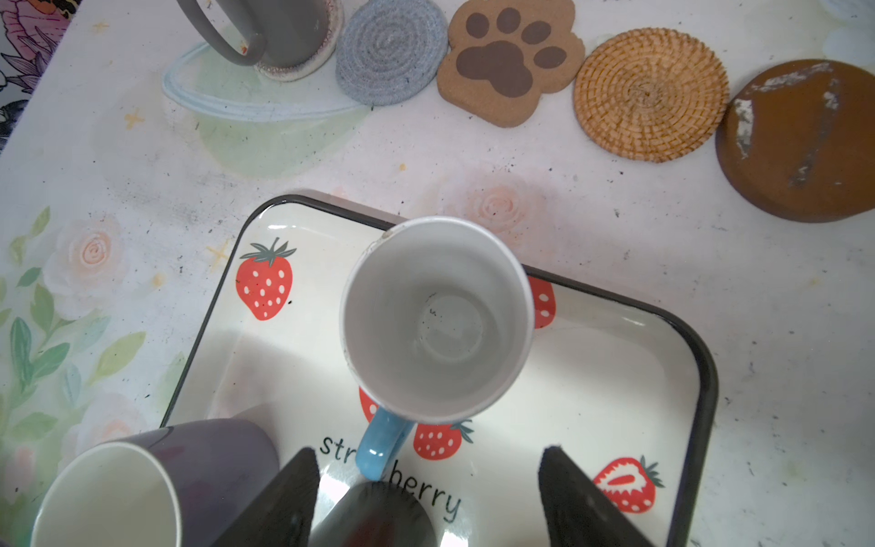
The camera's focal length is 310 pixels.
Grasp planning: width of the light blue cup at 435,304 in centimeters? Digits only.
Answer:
7.8
